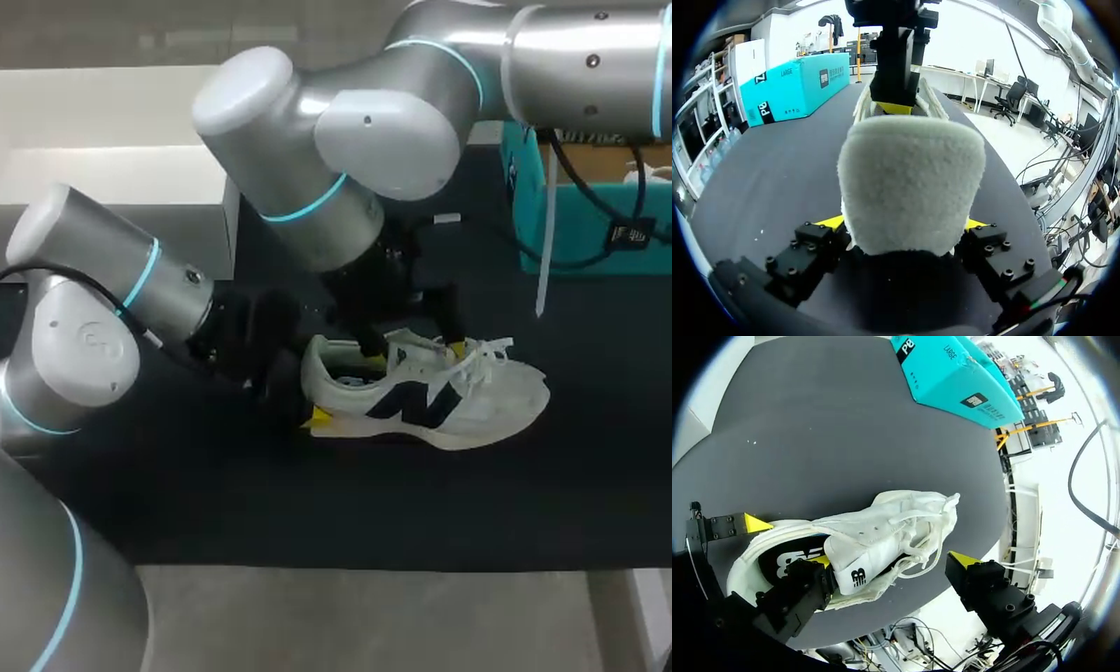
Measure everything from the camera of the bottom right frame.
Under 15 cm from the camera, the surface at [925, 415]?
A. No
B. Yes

A

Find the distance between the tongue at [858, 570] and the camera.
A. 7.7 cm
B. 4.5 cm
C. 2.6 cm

A

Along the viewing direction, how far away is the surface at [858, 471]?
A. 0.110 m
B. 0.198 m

B

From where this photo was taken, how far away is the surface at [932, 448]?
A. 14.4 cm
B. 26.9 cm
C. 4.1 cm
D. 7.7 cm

B

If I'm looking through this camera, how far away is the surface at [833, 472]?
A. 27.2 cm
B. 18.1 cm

B

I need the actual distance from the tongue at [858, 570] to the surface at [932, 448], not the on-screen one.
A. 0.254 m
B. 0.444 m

A

